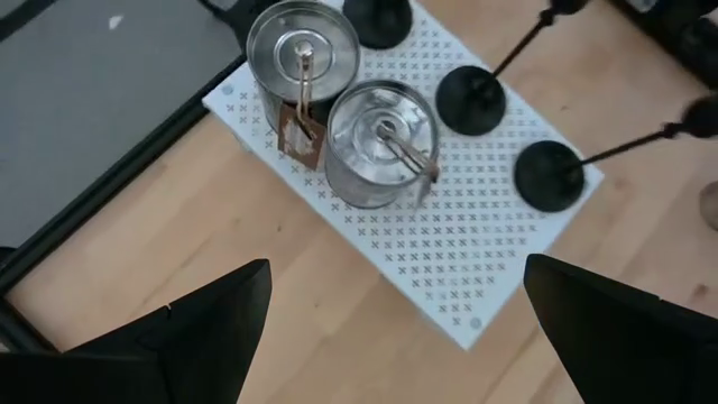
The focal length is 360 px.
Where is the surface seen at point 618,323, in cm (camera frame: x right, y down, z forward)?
(5.1, 2.4, 7.2)

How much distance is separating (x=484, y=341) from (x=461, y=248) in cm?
19.1

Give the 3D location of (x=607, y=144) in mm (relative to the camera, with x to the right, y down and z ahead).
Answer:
(351, -88, 513)

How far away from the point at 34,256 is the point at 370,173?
0.409 meters

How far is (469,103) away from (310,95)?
0.164 metres

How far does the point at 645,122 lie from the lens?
526 millimetres

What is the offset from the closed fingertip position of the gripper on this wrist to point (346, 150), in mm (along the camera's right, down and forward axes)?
(-20, -54, 126)

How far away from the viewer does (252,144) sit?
0.319 metres

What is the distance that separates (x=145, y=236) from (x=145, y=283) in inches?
2.16

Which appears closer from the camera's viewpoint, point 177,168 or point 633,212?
point 177,168

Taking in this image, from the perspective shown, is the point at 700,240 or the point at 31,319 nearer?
the point at 31,319

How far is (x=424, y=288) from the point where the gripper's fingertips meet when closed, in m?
0.217

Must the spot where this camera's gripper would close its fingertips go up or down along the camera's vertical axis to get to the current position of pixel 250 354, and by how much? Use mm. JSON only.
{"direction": "down", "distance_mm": 19}

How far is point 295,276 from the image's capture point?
437 millimetres

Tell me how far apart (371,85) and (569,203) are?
0.222 m

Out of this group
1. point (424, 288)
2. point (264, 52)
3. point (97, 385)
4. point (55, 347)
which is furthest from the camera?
point (55, 347)

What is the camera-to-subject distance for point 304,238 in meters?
0.446

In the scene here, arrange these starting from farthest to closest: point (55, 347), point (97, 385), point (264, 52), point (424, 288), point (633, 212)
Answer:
1. point (633, 212)
2. point (55, 347)
3. point (424, 288)
4. point (264, 52)
5. point (97, 385)

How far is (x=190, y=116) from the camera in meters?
0.437

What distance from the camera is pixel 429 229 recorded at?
32.4cm

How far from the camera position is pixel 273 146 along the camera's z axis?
0.321 meters

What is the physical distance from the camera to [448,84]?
336 millimetres

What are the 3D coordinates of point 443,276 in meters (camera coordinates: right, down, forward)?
(0.072, 0.062, 0.319)

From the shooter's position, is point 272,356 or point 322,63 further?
point 272,356

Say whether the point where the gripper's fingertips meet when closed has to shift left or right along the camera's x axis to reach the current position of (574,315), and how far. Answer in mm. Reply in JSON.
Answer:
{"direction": "right", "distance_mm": 40}

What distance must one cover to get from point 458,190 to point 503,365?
255mm

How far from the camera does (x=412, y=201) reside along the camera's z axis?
32.7 centimetres
